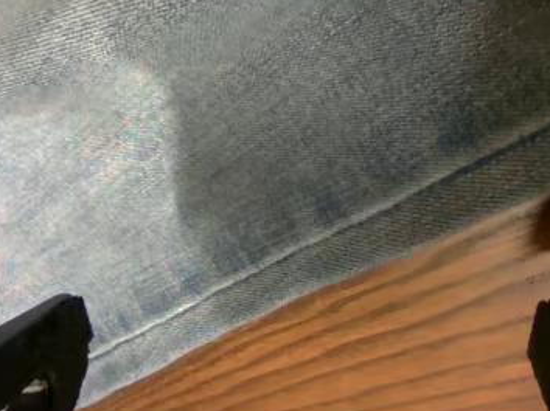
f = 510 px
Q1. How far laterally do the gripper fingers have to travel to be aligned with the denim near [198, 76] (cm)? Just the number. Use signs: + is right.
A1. -2.3

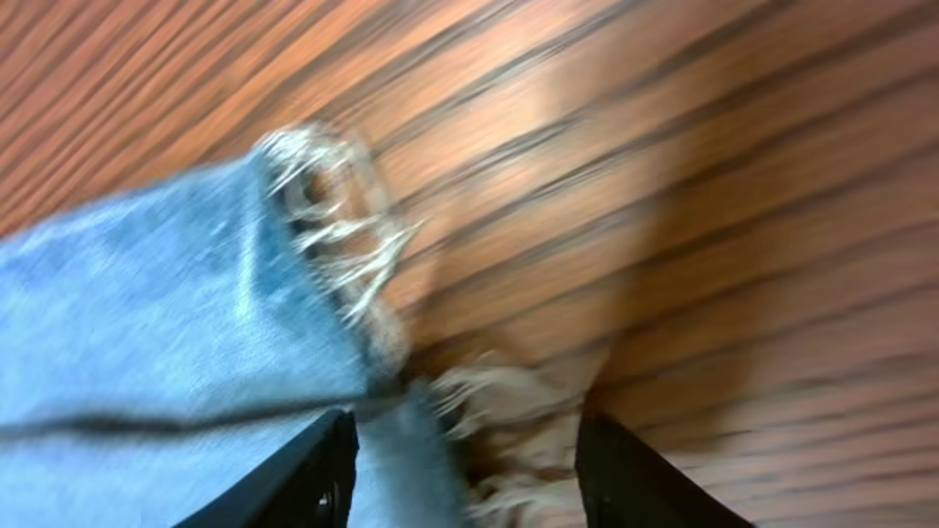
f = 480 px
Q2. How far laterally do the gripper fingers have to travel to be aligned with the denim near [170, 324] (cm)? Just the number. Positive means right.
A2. -7.8

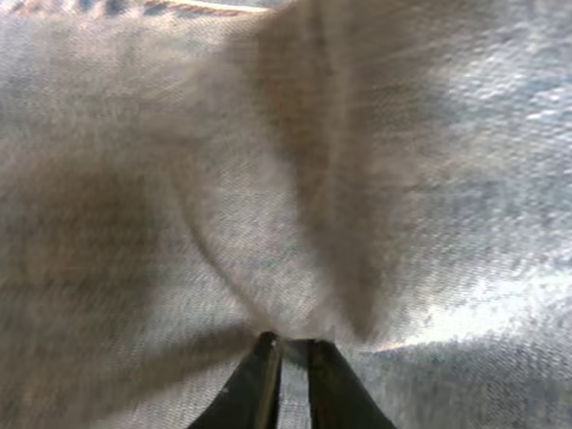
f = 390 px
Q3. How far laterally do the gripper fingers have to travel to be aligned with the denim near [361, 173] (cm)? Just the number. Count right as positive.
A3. 1.9

